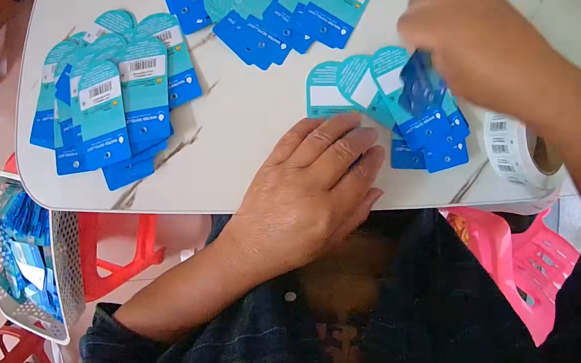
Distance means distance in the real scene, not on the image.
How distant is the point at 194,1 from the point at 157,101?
0.096 meters

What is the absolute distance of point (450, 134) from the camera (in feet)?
0.848

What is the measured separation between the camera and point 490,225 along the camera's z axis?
52.3 cm

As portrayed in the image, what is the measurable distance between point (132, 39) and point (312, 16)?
16.4cm

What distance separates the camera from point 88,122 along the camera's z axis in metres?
0.226

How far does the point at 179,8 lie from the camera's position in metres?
0.233

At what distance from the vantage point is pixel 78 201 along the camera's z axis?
0.247 m

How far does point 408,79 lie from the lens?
0.638ft

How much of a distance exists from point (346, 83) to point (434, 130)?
0.092 meters

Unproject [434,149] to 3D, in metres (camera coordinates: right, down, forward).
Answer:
(0.131, -0.029, 0.261)

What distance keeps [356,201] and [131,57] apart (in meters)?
0.225

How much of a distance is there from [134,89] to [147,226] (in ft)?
2.099

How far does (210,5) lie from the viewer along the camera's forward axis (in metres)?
0.228

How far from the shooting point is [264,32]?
24.2 centimetres

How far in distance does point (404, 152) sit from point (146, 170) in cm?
22.7

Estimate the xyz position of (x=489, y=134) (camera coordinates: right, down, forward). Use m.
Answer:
(0.204, -0.048, 0.268)

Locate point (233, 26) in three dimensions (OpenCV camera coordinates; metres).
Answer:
(-0.049, -0.131, 0.236)

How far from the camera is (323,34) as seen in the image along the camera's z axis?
0.249 metres
